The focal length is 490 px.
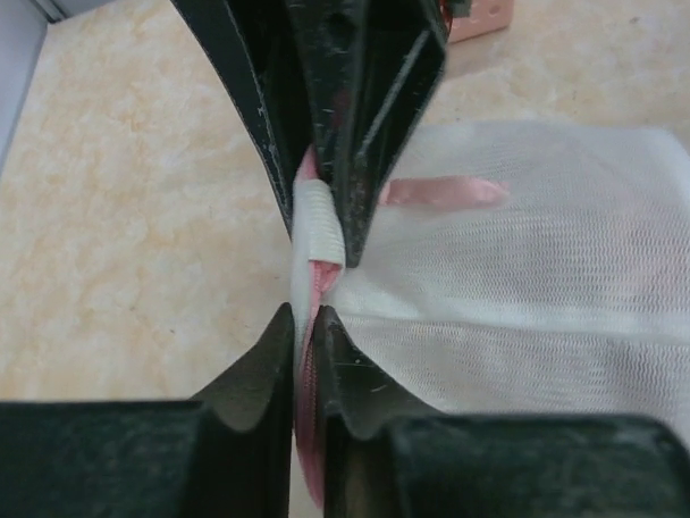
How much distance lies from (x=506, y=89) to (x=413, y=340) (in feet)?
0.94

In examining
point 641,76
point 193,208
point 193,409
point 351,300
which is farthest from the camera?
point 193,208

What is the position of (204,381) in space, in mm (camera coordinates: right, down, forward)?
(-100, 86, 341)

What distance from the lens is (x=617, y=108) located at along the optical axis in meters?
0.35

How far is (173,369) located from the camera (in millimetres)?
351

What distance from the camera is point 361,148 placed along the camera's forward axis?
146mm

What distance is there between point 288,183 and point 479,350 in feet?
0.26

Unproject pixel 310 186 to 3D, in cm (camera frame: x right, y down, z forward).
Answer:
(-1.0, -2.1, 14.3)

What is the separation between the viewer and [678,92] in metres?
0.34

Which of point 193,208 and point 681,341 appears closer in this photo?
point 681,341

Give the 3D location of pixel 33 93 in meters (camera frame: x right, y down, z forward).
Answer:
(-0.382, -0.203, 0.567)

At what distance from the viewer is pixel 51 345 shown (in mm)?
390

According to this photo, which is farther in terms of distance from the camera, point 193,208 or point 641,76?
point 193,208

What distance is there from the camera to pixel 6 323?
0.42 m

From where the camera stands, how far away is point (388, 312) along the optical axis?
0.545 feet

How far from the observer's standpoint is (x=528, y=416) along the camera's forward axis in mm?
34

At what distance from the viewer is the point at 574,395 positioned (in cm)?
14.8

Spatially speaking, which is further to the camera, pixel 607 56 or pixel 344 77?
pixel 607 56

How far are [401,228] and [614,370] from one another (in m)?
0.08

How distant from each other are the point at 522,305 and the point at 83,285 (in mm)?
380

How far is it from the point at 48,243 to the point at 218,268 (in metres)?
0.20

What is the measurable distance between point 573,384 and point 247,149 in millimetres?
344

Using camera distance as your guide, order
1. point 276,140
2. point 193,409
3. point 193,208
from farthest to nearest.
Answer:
point 193,208, point 276,140, point 193,409
